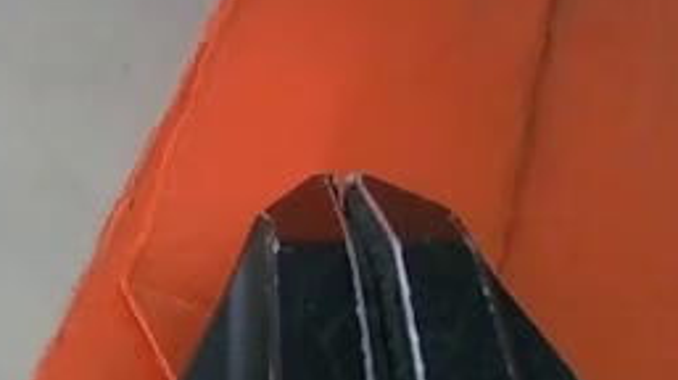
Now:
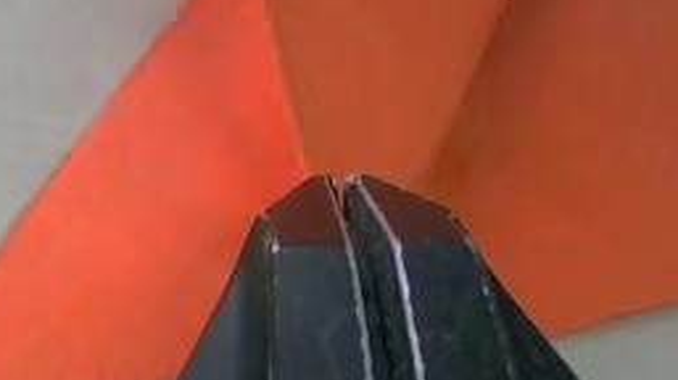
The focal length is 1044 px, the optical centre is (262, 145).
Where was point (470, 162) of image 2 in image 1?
out of view
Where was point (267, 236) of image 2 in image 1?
on the gripper
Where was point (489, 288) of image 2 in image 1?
on the gripper
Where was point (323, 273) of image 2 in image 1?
on the gripper
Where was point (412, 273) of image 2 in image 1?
on the gripper
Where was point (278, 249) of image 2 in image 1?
on the gripper
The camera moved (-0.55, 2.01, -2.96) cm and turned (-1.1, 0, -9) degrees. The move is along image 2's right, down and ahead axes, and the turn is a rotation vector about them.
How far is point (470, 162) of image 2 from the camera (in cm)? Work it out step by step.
In image 1: out of view, so can't triangulate
Estimated depth ≈ 12.0 cm
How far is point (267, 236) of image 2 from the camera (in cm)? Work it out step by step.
In image 1: it moves with the camera, so can't triangulate
Estimated depth ≈ 7.5 cm
